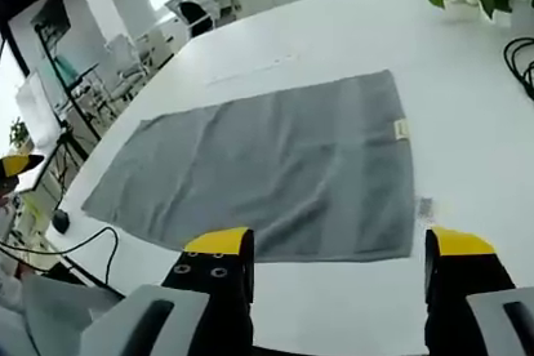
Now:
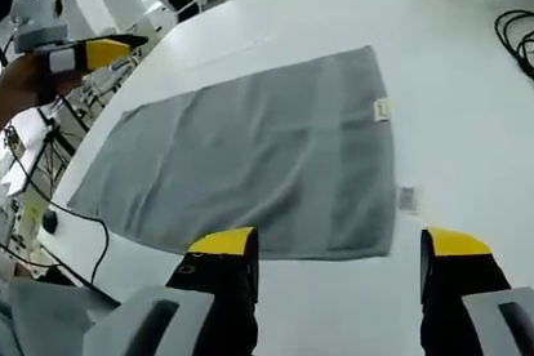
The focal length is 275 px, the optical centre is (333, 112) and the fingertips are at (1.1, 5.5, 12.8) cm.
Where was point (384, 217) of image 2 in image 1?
[405, 224]
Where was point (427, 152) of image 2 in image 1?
[443, 168]
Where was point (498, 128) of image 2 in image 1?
[505, 147]
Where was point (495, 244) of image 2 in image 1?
[502, 248]
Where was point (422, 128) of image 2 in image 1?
[438, 146]
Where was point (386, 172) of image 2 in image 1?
[407, 184]
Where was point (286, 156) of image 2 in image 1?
[314, 170]
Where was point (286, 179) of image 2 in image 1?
[314, 191]
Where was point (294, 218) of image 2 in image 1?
[321, 225]
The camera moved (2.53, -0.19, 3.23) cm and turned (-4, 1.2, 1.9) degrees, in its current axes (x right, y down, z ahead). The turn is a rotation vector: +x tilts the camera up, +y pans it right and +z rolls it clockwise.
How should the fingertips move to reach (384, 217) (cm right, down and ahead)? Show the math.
Same point in image 1: (405, 224)
Lens distortion: too large to triangulate
Estimated depth ≈ 24.0 cm
Right of the camera ≈ 4.8 cm
Down from the camera ≈ 9.9 cm
Offset = (right, down, depth) − fingertips = (4.8, 9.9, 24.0) − (1.1, 5.5, 12.8) = (3.7, 4.4, 11.2) cm
Between the fingers? no
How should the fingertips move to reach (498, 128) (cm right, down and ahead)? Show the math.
Same point in image 1: (505, 147)
Lens distortion: too large to triangulate
Estimated depth ≈ 26.7 cm
Right of the camera ≈ 18.5 cm
Down from the camera ≈ 1.8 cm
Offset = (right, down, depth) − fingertips = (18.5, 1.8, 26.7) − (1.1, 5.5, 12.8) = (17.4, -3.7, 13.9) cm
Between the fingers? no
